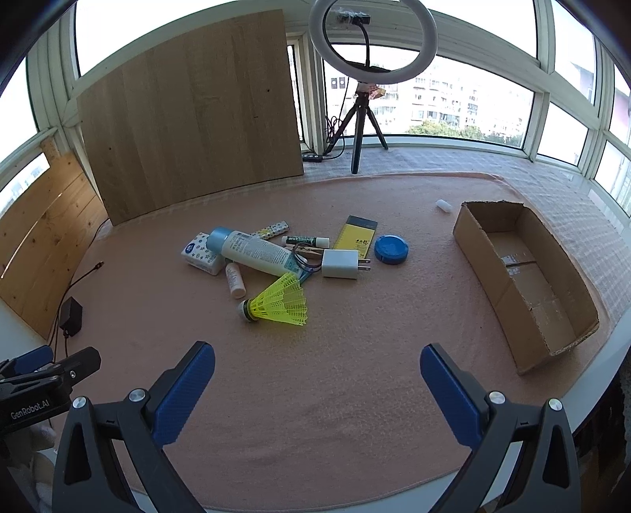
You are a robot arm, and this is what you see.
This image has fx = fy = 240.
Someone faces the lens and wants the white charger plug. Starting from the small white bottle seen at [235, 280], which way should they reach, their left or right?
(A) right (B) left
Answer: B
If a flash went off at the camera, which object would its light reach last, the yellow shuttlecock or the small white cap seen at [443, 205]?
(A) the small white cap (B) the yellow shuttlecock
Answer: A
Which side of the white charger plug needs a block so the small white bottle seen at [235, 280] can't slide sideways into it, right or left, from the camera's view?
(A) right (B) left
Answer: B
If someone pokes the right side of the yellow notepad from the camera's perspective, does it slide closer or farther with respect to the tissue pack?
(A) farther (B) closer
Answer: B
